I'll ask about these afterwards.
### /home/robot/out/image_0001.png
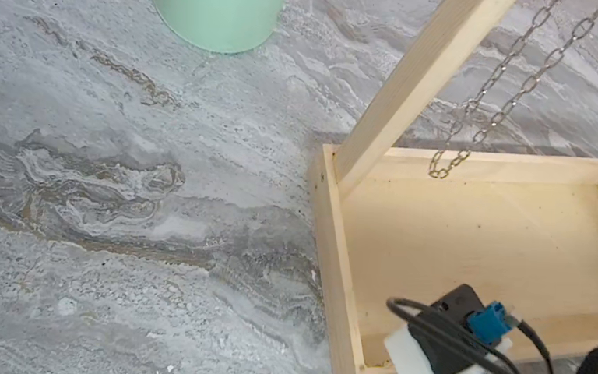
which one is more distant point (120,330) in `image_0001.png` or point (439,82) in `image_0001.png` point (120,330) in `image_0001.png`
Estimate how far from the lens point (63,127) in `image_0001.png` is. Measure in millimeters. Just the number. 358
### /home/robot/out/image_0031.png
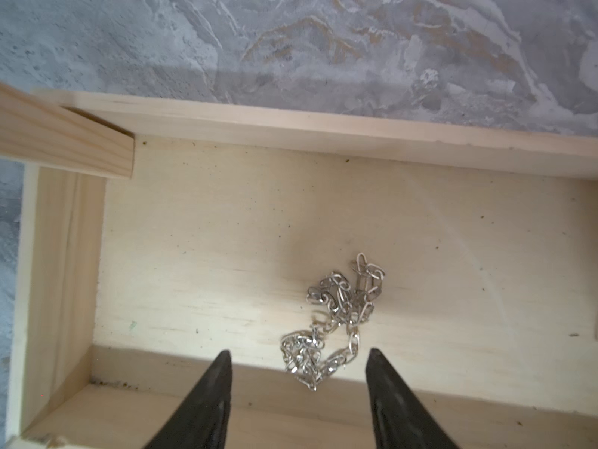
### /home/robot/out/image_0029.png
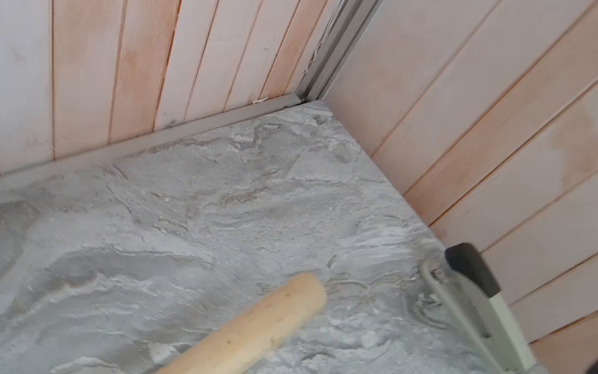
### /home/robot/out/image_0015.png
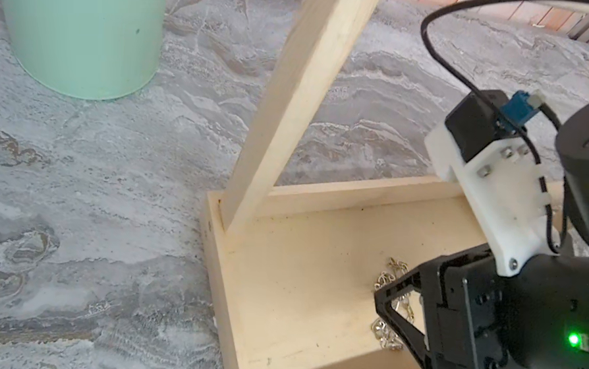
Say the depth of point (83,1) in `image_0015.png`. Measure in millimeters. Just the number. 282
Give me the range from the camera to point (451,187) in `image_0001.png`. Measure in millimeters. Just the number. 429
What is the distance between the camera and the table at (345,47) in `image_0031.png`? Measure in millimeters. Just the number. 136
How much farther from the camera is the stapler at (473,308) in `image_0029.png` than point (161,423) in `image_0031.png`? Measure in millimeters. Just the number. 460
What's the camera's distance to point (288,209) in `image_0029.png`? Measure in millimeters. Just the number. 565
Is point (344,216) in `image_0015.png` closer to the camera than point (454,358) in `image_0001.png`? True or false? false
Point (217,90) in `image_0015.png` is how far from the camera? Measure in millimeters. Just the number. 398
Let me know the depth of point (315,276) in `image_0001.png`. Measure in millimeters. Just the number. 368
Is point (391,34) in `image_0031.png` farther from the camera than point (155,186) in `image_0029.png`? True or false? false
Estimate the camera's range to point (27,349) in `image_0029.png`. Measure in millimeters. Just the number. 328
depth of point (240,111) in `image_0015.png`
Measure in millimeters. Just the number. 395
